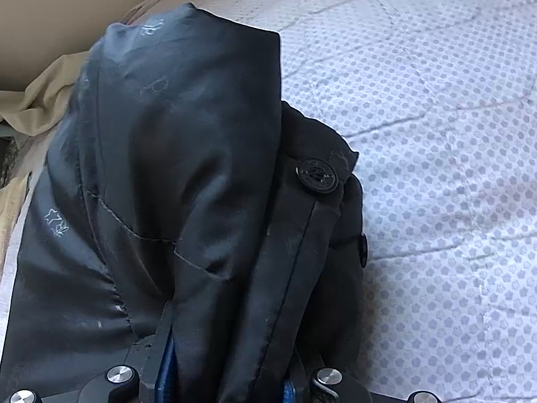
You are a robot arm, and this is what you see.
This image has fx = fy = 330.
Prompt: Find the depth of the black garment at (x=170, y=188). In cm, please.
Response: 10.6 cm.

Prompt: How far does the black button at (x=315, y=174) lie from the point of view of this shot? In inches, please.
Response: 3.9 in.

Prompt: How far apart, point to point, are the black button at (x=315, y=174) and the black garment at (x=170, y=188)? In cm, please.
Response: 4.6 cm.

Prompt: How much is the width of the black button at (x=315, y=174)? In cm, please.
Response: 1.4 cm.

